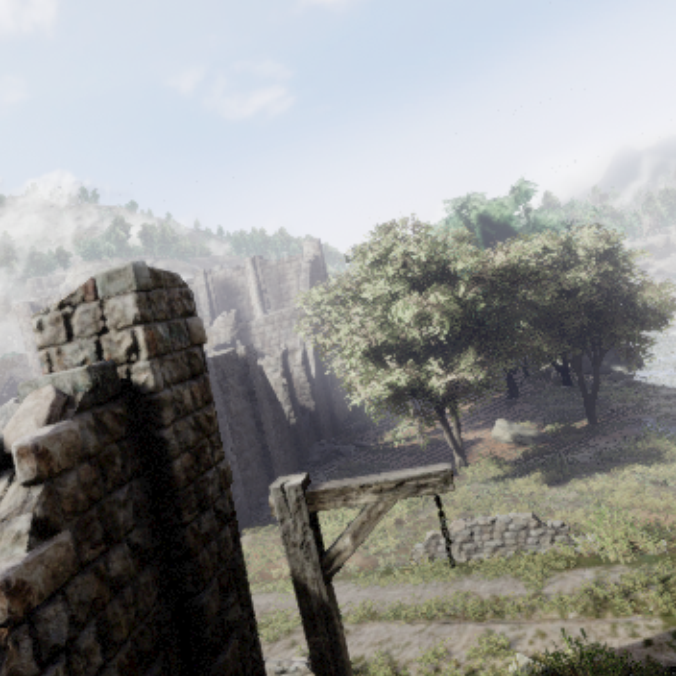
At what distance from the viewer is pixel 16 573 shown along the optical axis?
419 centimetres

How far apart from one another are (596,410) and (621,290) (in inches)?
283

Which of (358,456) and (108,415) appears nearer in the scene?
(108,415)

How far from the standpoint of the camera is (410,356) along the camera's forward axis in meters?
20.5

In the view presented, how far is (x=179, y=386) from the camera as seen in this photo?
6708mm

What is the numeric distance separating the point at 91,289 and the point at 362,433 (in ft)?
105

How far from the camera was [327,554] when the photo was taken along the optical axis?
17.3ft

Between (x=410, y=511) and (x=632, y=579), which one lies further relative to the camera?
(x=410, y=511)

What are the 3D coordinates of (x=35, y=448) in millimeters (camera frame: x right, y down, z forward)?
(-2424, 888, 4718)

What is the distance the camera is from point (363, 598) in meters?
13.2

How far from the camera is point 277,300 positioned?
4903 cm

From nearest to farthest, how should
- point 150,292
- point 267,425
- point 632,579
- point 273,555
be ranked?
point 150,292, point 632,579, point 273,555, point 267,425

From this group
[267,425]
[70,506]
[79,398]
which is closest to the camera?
[70,506]

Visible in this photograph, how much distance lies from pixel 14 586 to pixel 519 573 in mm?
11066

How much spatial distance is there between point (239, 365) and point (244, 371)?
0.32 meters

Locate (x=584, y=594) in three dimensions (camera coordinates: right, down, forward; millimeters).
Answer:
(4449, 4708, 11515)

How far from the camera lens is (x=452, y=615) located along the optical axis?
38.9 ft

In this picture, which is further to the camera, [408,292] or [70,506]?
[408,292]

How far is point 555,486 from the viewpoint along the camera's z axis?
18462mm

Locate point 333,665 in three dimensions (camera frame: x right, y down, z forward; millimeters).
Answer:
(-63, 2841, 5281)

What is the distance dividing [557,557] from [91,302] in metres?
11.4

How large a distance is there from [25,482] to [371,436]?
31216 mm

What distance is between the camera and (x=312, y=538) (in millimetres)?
5206
